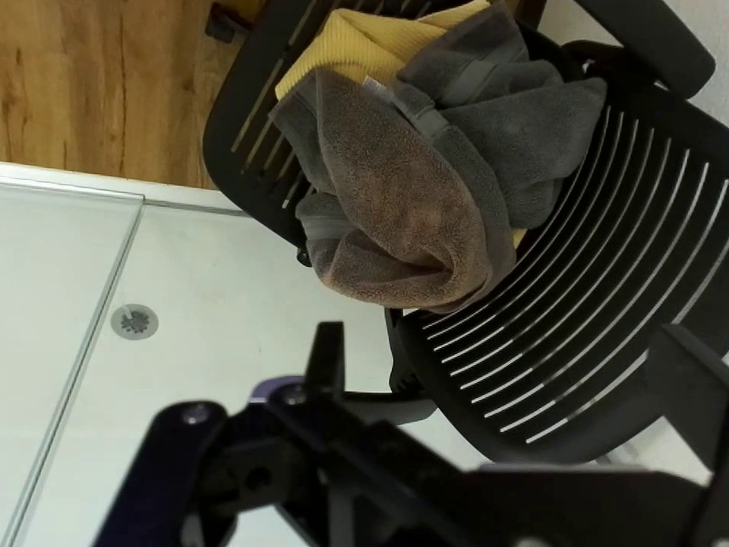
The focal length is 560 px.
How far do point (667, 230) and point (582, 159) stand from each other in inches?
5.38

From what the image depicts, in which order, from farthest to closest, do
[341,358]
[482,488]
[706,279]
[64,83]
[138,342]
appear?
[64,83], [138,342], [706,279], [341,358], [482,488]

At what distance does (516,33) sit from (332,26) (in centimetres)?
24.6

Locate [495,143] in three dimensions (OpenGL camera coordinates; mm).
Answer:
(160, 159, -672)

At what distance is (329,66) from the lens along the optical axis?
0.72m

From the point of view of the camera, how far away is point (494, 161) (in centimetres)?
67.8

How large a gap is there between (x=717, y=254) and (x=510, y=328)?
276 mm

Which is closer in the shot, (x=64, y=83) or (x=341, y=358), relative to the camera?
(x=341, y=358)

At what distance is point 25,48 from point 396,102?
0.88 m

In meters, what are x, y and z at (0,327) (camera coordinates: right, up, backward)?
(-0.538, -0.080, -0.858)

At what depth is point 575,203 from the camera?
0.74 meters

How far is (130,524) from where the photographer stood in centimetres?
8.3

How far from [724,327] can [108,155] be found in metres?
1.23

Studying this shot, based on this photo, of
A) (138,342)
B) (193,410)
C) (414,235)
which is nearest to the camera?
(193,410)

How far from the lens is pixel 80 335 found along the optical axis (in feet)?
2.92

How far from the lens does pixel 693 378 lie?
13.3 centimetres

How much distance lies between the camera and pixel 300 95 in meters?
0.75

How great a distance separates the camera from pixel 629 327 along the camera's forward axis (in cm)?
63.8

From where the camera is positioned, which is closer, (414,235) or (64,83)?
(414,235)

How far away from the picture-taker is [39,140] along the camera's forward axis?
1.24m

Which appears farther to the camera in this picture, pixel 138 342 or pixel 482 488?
pixel 138 342

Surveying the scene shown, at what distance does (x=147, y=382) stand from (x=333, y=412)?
812mm

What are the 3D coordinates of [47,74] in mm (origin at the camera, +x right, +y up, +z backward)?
(-643, 404, -1175)
